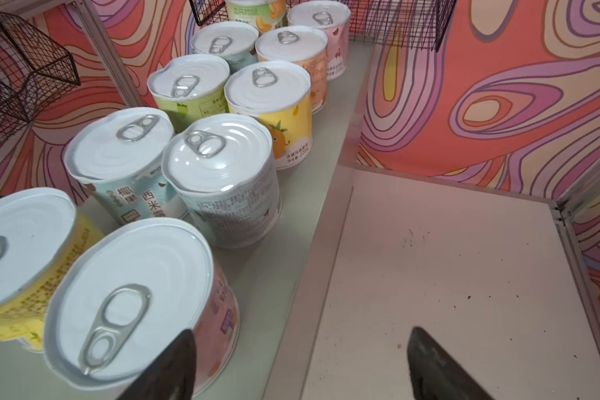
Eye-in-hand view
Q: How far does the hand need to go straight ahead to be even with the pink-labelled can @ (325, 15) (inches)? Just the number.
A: 12.2
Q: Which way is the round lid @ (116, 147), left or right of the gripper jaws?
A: left
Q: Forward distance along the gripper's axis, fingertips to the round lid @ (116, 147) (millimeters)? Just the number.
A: 127
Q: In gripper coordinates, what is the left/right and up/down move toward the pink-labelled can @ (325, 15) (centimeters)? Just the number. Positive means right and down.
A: (+3.7, -11.6)
